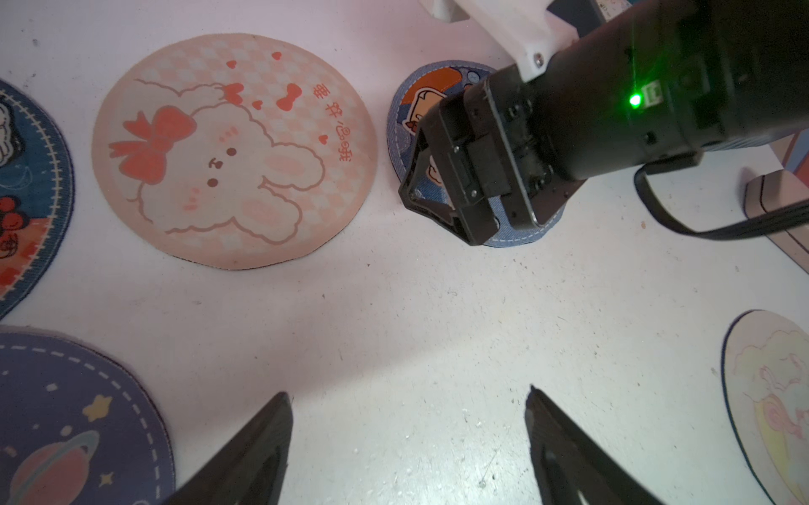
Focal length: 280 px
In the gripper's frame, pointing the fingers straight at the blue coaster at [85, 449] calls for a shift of 16 centimeters to the left and 6 centimeters down.
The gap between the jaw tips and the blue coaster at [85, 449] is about 17 centimeters.
